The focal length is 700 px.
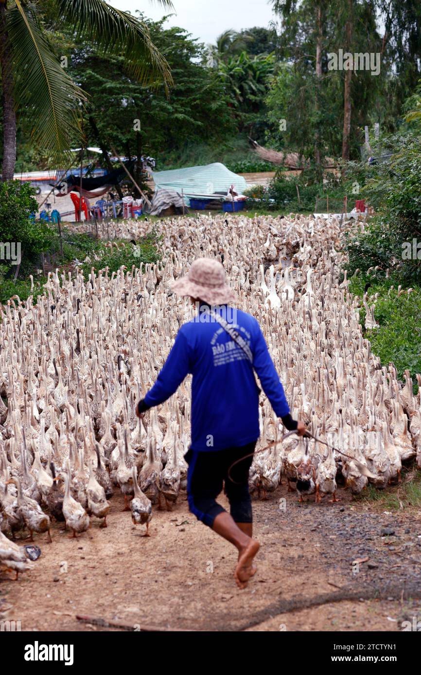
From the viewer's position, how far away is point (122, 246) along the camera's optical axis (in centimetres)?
1519

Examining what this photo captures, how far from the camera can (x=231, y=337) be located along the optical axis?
3.95m

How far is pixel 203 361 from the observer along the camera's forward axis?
3.91m

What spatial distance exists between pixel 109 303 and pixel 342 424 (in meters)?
5.38

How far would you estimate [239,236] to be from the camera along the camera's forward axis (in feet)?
49.6

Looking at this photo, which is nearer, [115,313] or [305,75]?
[115,313]

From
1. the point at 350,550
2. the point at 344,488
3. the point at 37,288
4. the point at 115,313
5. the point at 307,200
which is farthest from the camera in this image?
the point at 307,200

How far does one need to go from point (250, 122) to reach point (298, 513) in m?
37.8

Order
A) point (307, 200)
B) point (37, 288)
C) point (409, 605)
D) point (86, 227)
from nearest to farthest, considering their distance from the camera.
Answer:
point (409, 605) < point (37, 288) < point (86, 227) < point (307, 200)

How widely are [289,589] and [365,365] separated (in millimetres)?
3225

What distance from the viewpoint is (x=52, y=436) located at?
18.6 ft

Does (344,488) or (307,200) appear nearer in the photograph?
(344,488)

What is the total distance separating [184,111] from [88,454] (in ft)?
78.7

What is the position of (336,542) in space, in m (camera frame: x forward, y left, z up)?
(4.59, -0.83, -1.35)

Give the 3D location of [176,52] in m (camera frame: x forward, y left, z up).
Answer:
(27.12, 1.33, 11.09)

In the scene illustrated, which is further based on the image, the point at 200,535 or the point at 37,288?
the point at 37,288

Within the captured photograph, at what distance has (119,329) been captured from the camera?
9.03m

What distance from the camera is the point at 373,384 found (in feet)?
20.4

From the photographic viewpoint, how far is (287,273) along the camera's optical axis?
11086 mm

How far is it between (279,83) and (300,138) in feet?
24.6

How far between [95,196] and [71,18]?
13421 millimetres

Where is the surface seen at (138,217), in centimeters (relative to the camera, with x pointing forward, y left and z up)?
(2389, 247, 412)

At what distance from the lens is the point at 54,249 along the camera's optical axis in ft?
49.2
